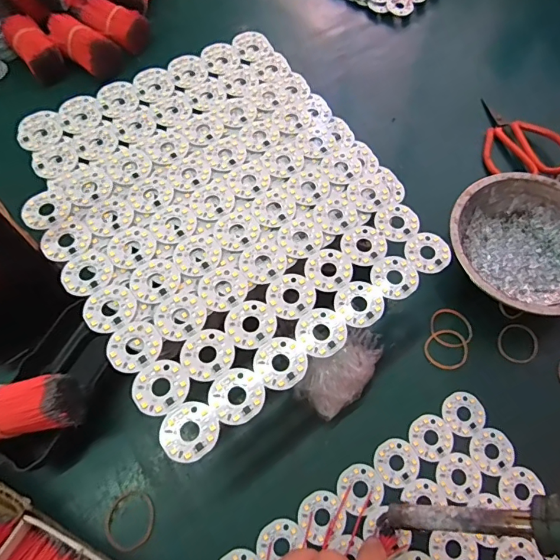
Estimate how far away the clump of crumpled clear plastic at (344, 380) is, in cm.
31.7
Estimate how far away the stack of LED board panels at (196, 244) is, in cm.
31.3
